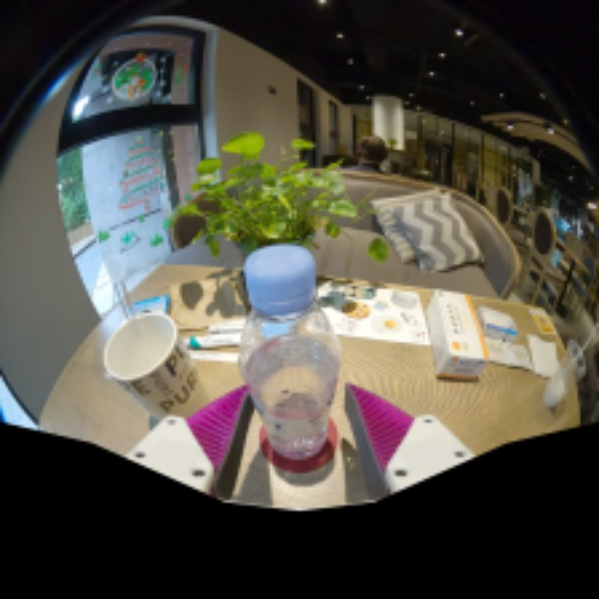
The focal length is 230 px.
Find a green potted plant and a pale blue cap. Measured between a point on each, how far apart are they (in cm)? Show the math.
Green potted plant: pixel (260, 204), depth ≈ 33.4 cm
Pale blue cap: pixel (279, 279), depth ≈ 8.9 cm
Offset in the image plane ≈ 14.6 cm
Depth offset = 33.4 - 8.9 = 24.5 cm
Straight-line distance = sqrt(offset in the image plane^2 + depth offset^2) = sqrt(14.6^2 + 24.5^2) = 28.5 cm
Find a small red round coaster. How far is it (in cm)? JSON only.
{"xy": [298, 466], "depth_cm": 20.1}
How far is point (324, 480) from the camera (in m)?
0.189
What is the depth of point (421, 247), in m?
0.971
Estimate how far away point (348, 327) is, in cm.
37.9
